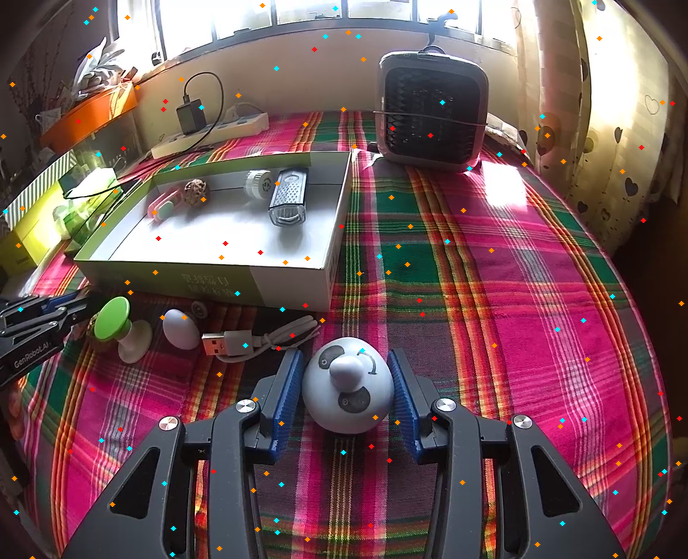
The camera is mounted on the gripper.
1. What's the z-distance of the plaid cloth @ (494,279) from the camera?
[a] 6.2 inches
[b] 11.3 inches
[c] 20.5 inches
a
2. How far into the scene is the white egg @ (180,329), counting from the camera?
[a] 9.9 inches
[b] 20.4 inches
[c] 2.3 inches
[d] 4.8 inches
d
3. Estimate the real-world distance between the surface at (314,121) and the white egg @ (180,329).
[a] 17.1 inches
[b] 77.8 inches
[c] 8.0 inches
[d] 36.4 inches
a
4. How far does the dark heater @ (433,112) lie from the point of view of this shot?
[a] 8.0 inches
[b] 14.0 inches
a
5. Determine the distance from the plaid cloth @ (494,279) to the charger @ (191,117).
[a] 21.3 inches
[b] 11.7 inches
a
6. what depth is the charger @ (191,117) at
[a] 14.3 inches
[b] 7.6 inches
a
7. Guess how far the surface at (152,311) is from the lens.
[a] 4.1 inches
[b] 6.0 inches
b
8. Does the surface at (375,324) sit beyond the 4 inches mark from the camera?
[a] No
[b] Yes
b
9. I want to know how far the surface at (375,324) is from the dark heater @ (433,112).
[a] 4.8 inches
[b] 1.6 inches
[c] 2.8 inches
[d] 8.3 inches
d
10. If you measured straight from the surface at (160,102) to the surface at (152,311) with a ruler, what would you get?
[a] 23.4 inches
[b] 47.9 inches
a
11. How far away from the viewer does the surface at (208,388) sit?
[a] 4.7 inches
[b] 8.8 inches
a
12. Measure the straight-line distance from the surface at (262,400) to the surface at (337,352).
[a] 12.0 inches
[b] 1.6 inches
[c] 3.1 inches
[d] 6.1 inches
b
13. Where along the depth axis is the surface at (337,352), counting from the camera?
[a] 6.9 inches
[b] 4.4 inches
b
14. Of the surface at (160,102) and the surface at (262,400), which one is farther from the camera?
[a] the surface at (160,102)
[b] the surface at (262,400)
a
